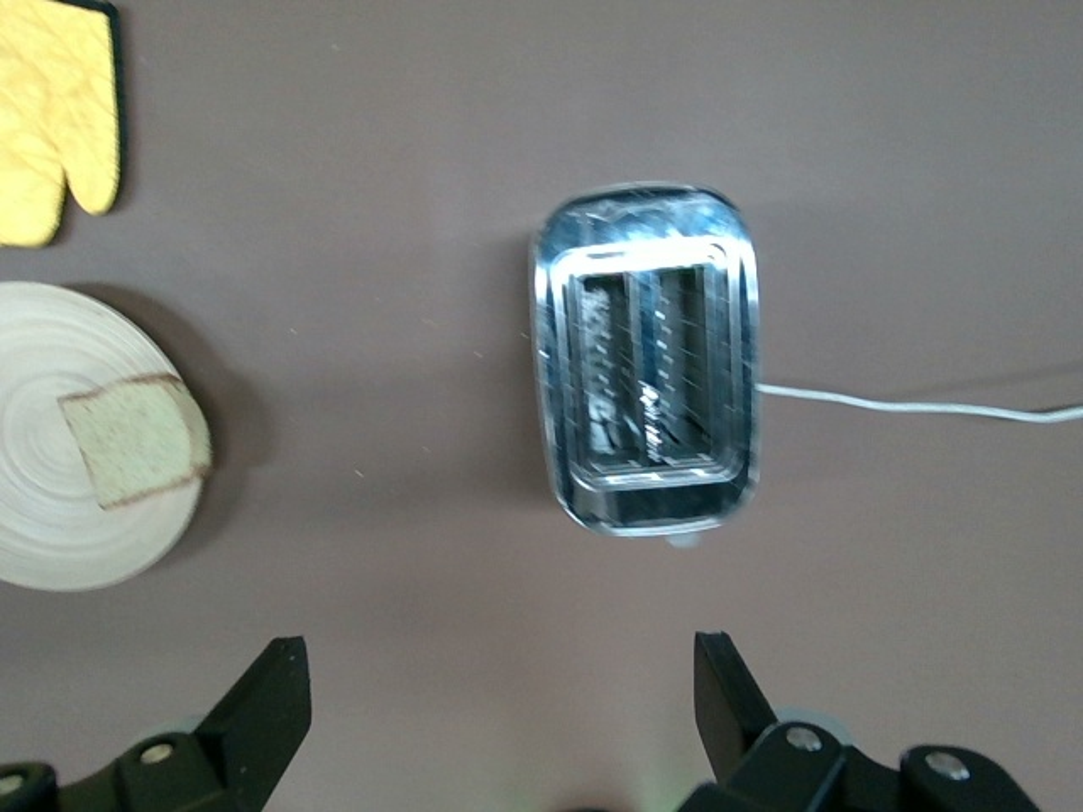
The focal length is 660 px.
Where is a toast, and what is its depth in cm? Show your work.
Position in the image: (137, 442)
Edge pixels: (121, 380), (158, 492)
Size in the image = sqrt((158 - 121)^2 + (492 - 380)^2) = 118 px
True size: about 11.1 cm
Distance = focal length * true size / size in the image = 660 * 11.1 / 118 = 62.1 cm
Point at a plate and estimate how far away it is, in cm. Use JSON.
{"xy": [49, 525], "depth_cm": 65.5}
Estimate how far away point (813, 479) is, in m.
0.662
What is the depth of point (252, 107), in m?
0.604
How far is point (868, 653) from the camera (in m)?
0.696
